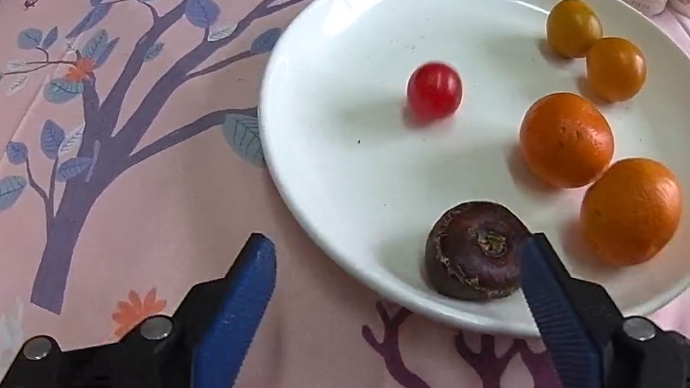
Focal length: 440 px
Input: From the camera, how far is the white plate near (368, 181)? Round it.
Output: 21 centimetres
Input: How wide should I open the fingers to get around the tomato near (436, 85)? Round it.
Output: 3 centimetres
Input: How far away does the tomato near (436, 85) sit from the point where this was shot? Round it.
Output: 22 centimetres
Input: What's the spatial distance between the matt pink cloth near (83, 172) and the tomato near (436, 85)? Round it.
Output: 21 centimetres
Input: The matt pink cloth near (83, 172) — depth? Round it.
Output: 20 centimetres
